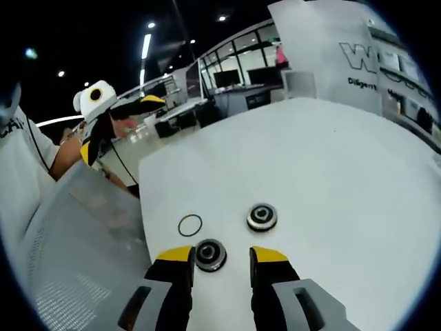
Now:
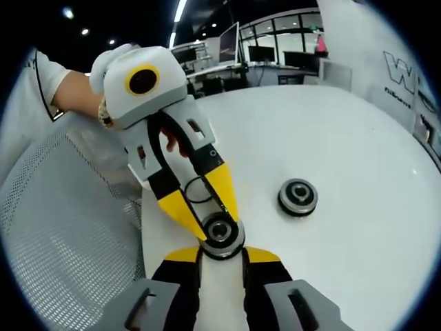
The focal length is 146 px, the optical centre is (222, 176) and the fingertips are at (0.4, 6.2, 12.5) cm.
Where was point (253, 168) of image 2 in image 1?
[226, 200]
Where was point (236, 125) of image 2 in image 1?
[209, 164]
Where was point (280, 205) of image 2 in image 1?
[249, 226]
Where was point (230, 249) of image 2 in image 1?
[216, 263]
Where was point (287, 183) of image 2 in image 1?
[252, 208]
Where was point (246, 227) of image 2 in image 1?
[225, 246]
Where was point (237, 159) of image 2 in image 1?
[213, 194]
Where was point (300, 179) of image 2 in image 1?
[262, 203]
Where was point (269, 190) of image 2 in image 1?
[240, 216]
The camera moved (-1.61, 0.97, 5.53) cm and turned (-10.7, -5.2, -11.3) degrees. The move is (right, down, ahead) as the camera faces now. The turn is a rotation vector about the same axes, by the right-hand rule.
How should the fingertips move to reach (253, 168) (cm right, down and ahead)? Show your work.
In image 1: (226, 200)
Lens distortion: small
Corrected for the turn = (226, 200) rotated by (10.7, 5.2, 11.3) degrees = (237, 174)
Parallax in x = 237 − 253 = -16 px
Pixels from centre = 237 − 222 = 15 px
Depth = (focal length × move right − pixels from centre × move ahead) / parallax = (146 × (-1.61) − 15 × 5.53) / (-16) = (-235.06 − 82.95) / (-16) = -318.01 / (-16) = 19.9 cm
Right of the camera ≈ 4.4 cm
Down from the camera ≈ -1.1 cm
Offset = (right, down, depth) − fingertips = (4.4, -1.1, 19.9) − (0.4, 6.2, 12.5) = (4.0, -7.3, 7.4) cm
Between the fingers? no
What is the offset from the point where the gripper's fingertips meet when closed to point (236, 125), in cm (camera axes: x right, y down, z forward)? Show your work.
In image 1: (209, 164)
Lens distortion: too large to triangulate
Depth ≈ 29.0 cm
Right of the camera ≈ 2.9 cm
Down from the camera ≈ -10.7 cm
Offset = (right, down, depth) − fingertips = (2.9, -10.7, 29.0) − (0.4, 6.2, 12.5) = (2.5, -16.9, 16.5) cm
Between the fingers? no
